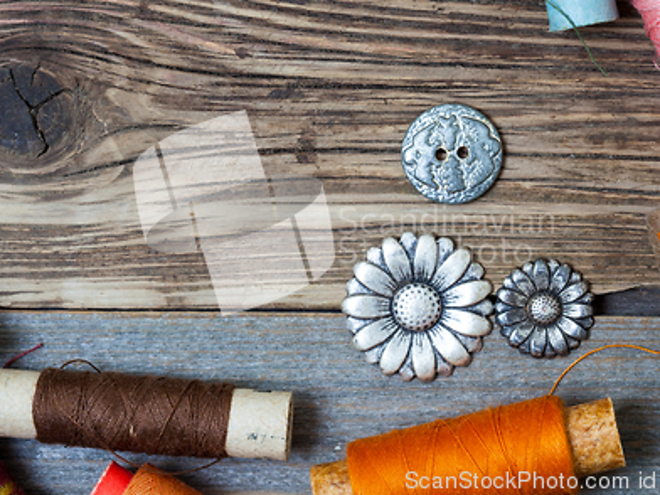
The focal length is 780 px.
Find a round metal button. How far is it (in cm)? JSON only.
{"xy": [452, 154], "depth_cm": 16.6}
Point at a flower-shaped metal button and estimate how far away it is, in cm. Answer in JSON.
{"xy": [418, 307], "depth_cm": 16.5}
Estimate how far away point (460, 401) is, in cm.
16.8
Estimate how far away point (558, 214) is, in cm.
16.9
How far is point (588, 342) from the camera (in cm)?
16.8
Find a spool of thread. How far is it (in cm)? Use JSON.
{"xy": [137, 413], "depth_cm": 15.9}
